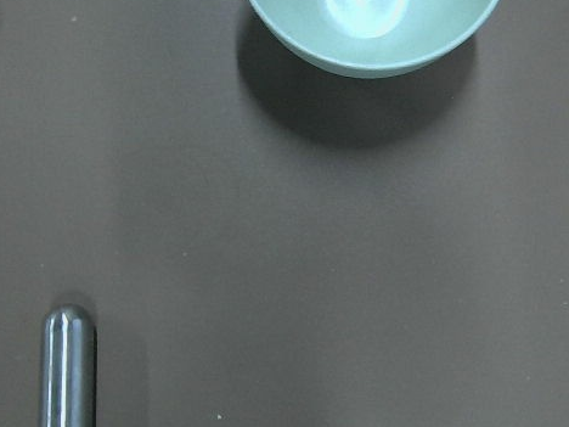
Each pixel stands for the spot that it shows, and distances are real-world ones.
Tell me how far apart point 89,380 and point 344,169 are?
0.552 ft

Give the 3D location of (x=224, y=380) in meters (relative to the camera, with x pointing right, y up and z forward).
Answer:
(-0.031, -0.086, 0.294)

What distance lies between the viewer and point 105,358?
0.299m

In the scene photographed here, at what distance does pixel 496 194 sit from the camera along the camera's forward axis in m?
0.299

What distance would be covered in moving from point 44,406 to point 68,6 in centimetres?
21.6

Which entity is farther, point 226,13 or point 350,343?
point 226,13

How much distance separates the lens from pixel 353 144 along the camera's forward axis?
307 mm

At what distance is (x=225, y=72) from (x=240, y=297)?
12.5cm

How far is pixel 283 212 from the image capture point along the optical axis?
30.4 centimetres

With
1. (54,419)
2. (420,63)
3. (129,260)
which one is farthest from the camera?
(129,260)

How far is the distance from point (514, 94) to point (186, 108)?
183mm

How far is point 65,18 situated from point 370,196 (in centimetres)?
20.0

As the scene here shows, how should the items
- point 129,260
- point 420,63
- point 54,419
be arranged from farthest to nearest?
point 129,260
point 54,419
point 420,63

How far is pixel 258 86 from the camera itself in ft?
1.030

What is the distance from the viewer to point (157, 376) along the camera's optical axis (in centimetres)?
29.6

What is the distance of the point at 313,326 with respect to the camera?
295 mm

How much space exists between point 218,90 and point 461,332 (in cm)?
18.6

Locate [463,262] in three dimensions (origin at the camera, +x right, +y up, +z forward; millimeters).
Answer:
(96, -26, 295)

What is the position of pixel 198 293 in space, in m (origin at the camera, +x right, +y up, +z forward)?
(-0.045, -0.042, 0.300)

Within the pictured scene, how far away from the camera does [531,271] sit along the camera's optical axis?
0.959ft

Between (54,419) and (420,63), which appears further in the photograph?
(54,419)

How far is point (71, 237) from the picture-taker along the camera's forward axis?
308 millimetres

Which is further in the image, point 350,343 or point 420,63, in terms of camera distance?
point 350,343
